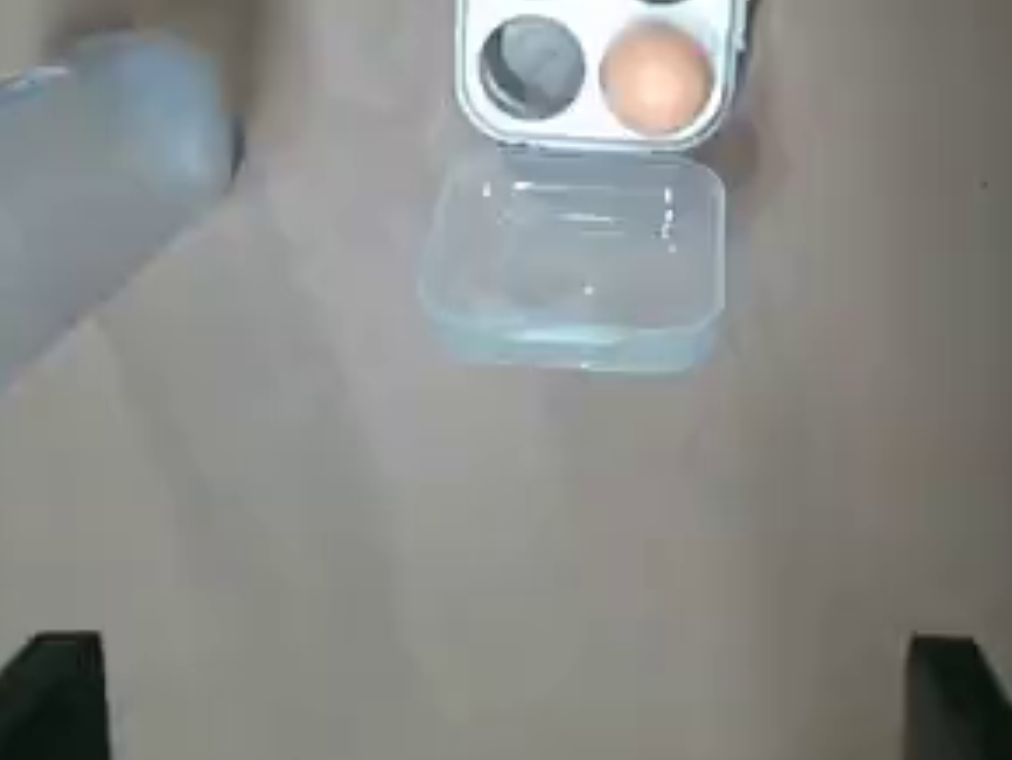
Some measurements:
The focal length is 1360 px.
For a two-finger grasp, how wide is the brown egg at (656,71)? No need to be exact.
Probably around 41mm.

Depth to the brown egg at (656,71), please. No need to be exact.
The depth is 496mm.

